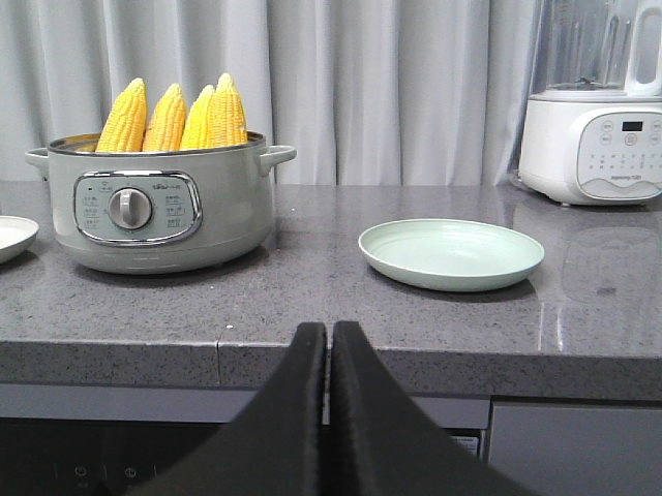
Q: For this image, determine the depth of pixel (328, 320). No need to be exact. Tell me briefly.
A: Roughly 46 centimetres.
Q: From this vantage point, how far off is pixel (431, 40)? No need to be exact. Tell me briefly.
A: Maybe 95 centimetres.
Q: depth check: pixel (379, 19) vs pixel (577, 350), which is farther
Tell me briefly.
A: Pixel (379, 19), by depth.
Q: Report the depth value at pixel (297, 156). No need to be exact. Tell me briefly.
A: I'd say 103 centimetres.
